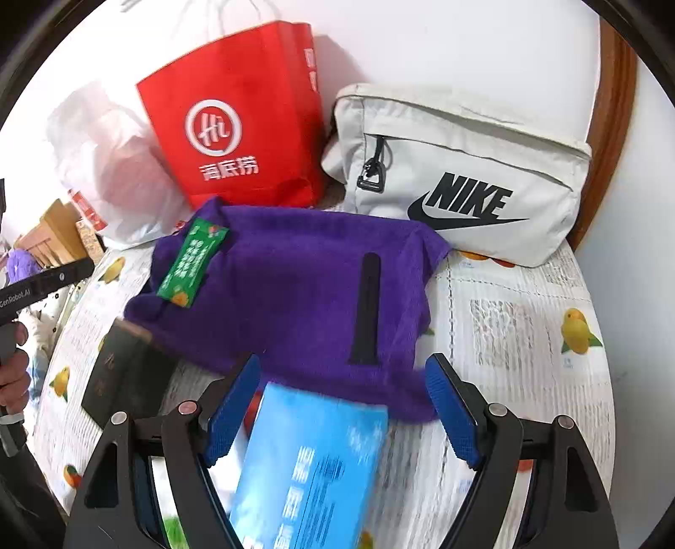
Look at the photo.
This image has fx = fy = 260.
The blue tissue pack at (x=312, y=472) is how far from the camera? 13.0 centimeters
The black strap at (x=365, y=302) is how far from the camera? 26.9 centimeters
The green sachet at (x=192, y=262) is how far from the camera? 30.1 centimeters
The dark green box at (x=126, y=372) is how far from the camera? 17.4 centimeters
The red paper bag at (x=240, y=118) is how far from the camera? 24.7 centimeters
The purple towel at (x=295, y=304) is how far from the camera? 27.4 centimeters
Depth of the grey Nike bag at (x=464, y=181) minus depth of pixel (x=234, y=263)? -7.8 centimeters
